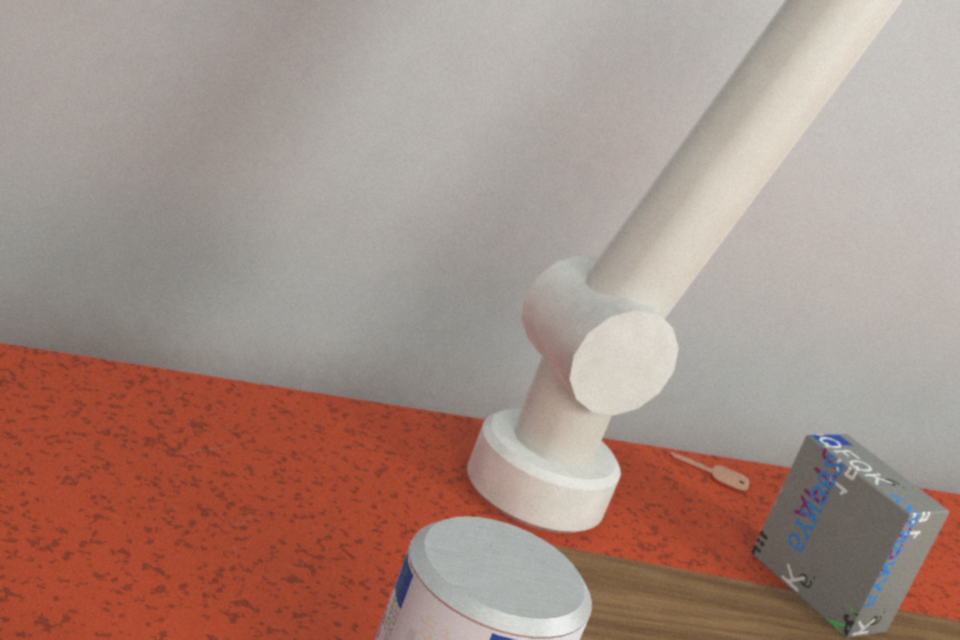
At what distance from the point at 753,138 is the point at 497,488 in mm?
230

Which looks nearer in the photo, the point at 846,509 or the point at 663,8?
the point at 846,509

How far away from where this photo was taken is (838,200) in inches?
42.02

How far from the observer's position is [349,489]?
746mm

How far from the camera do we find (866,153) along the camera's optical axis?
1.055m

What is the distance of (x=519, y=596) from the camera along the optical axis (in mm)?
470

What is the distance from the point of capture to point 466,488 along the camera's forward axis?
0.789m

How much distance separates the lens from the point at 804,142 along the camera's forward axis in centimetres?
103.5

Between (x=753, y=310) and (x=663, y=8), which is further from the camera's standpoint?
(x=753, y=310)

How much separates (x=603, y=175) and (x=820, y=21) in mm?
307

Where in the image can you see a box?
(848, 534)

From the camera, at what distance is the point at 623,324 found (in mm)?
731

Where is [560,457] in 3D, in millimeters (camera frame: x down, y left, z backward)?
(75, -44, -773)

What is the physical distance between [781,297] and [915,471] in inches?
9.44

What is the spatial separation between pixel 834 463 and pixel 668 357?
117 mm

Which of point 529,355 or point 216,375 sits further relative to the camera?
point 529,355

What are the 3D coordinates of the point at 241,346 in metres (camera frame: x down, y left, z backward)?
(0.018, 0.164, -0.979)

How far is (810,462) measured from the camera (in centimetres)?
79.7
